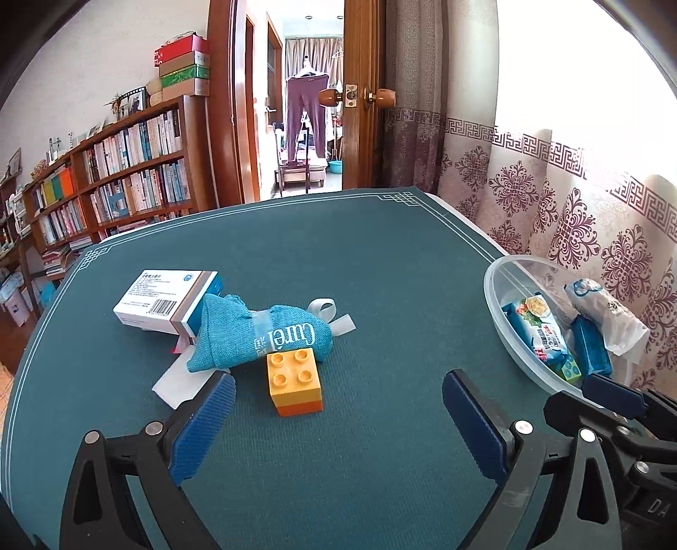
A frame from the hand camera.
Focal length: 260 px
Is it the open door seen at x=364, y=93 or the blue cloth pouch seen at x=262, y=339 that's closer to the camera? blue cloth pouch
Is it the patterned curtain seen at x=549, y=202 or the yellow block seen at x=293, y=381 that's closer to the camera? yellow block
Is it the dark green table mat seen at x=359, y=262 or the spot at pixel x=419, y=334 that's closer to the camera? spot at pixel x=419, y=334
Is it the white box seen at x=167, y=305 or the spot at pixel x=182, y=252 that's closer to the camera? white box seen at x=167, y=305
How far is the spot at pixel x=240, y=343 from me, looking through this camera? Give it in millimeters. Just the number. 155
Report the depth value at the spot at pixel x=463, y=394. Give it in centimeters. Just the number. 8.9
